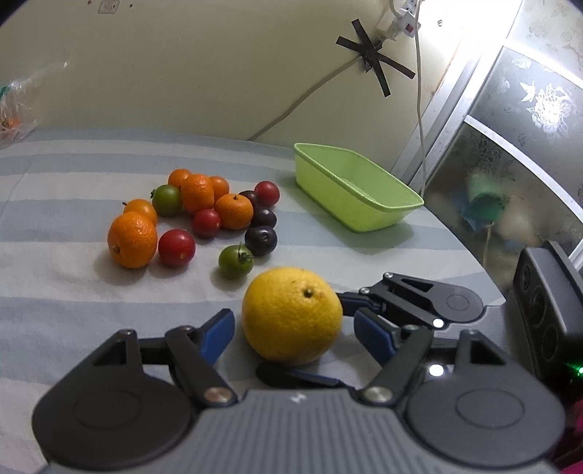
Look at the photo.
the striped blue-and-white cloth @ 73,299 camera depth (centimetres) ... 13.7
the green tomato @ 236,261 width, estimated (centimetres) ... 2.9
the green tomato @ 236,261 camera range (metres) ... 0.199
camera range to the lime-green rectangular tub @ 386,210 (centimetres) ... 29.8
